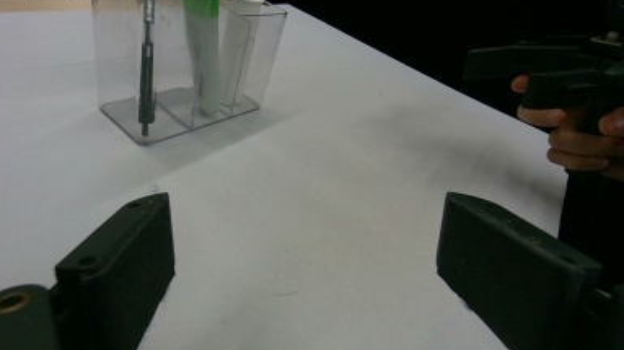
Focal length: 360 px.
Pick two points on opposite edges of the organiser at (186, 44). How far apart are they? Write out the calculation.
True span ≈ 13.1 cm
Opposite edges: (96, 68), (271, 68)
Span in the image = 271 - 96 = 175 px
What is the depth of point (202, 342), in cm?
15.7
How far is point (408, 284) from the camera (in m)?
0.216
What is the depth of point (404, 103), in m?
0.439
